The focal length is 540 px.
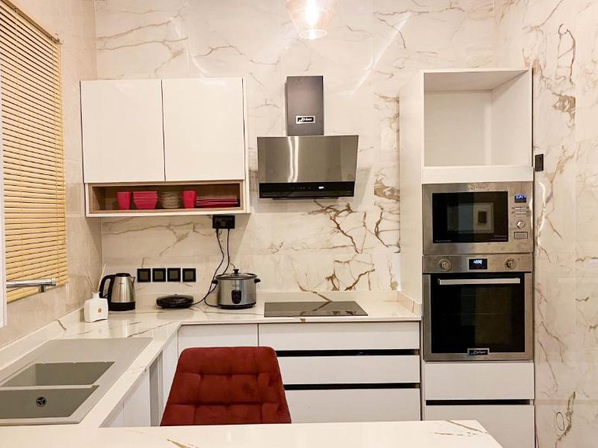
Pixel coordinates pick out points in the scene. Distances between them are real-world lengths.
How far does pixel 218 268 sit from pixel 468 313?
5.00 ft

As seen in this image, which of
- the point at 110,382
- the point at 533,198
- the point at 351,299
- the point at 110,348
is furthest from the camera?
the point at 351,299

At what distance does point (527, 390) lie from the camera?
9.68 feet

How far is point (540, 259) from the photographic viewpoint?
9.39 ft

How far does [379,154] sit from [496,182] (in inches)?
30.8

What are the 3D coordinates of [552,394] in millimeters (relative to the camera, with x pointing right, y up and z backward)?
(1255, -849, -2737)

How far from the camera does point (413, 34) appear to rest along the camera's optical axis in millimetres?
3442

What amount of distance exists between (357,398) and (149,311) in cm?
132

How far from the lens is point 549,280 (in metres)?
2.75

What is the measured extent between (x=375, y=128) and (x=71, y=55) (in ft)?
6.08

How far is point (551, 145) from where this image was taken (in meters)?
2.71

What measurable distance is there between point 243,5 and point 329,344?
2.16m

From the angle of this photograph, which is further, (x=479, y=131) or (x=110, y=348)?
(x=479, y=131)

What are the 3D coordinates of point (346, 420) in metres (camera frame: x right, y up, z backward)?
(0.25, -1.06, -2.92)

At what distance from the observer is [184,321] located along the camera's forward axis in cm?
288

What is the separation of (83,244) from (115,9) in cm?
152

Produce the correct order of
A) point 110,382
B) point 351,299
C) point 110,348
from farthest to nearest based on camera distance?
point 351,299, point 110,348, point 110,382

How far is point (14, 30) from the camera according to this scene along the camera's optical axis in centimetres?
225

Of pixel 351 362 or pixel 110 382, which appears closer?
pixel 110 382

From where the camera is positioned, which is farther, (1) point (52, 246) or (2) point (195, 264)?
(2) point (195, 264)

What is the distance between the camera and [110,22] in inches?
132

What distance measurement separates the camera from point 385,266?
11.4ft

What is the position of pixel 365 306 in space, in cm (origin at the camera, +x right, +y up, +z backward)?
(40, -50, -330)
